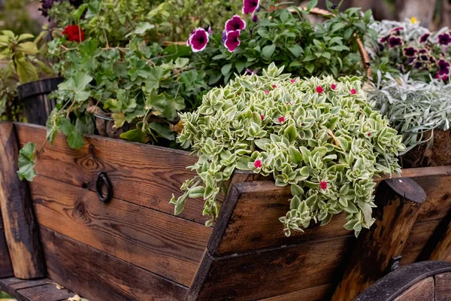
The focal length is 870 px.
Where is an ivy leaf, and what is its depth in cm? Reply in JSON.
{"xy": [27, 162], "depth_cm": 188.1}
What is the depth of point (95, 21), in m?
2.044
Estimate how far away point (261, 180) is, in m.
1.388
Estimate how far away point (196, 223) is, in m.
1.543
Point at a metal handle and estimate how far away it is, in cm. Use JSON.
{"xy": [107, 186], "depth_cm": 172.7}
